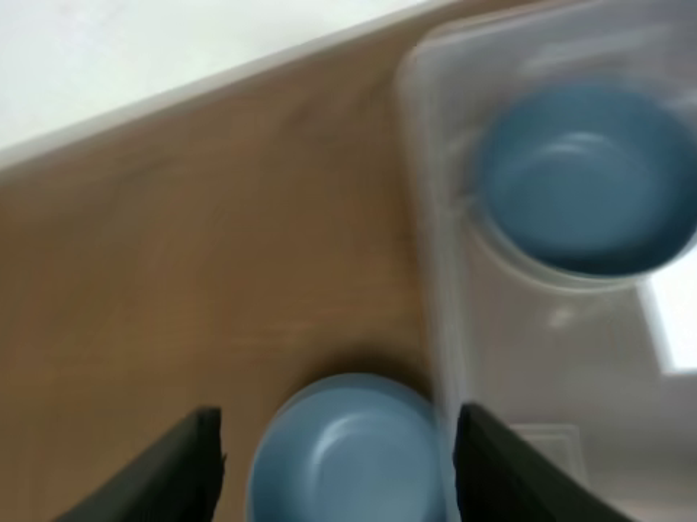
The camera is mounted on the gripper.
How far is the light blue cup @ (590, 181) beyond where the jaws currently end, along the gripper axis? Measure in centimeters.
30.1 cm
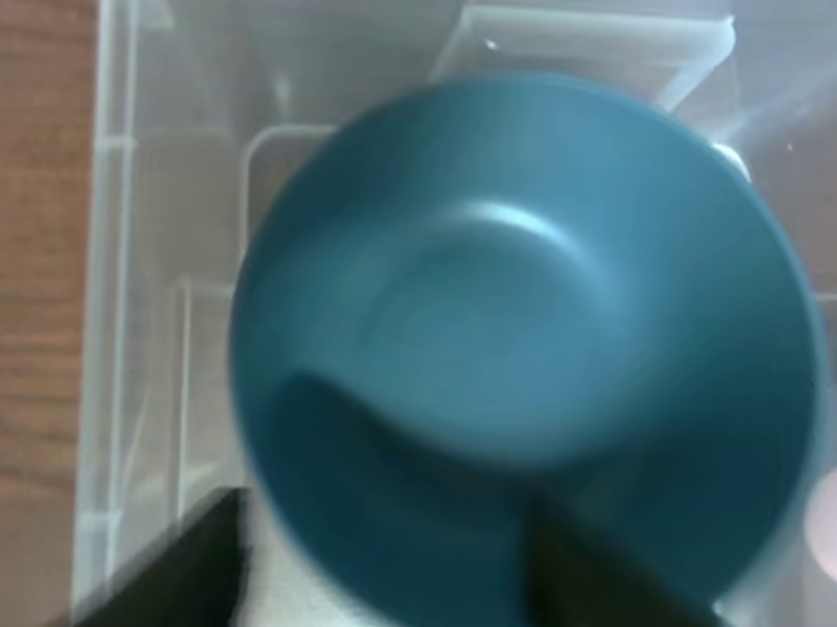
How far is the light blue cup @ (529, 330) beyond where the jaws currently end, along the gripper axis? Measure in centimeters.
12.7 cm
